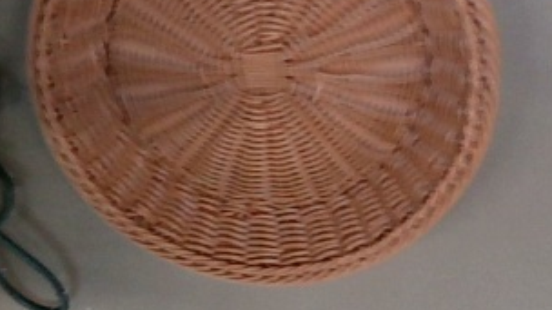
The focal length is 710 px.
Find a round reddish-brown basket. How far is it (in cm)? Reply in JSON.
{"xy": [264, 57], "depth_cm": 47.4}
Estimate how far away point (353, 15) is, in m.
0.46
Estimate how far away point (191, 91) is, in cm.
49.2
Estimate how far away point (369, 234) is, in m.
0.48
